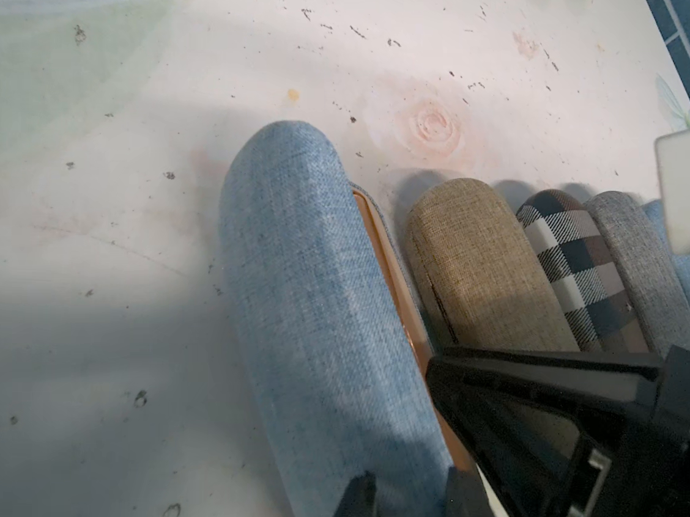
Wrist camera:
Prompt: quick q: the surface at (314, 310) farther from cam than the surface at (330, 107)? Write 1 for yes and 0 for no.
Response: 0

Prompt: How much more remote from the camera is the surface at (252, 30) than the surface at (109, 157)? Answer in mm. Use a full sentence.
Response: The distance from the camera to the surface at (252, 30) exceeds that to the surface at (109, 157) by 43 mm.

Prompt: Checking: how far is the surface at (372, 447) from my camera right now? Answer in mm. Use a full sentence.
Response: The z-distance from the camera to the surface at (372, 447) is 93 mm.

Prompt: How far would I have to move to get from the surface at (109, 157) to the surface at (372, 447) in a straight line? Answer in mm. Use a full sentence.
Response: The vector from the surface at (109, 157) to the surface at (372, 447) has a length of 141 mm.

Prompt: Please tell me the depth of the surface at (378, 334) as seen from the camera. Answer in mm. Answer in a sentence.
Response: The camera's distance to the surface at (378, 334) comes out to 101 mm.

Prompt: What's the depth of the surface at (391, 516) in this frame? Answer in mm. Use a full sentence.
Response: Measured from the camera, the surface at (391, 516) is 91 mm away.

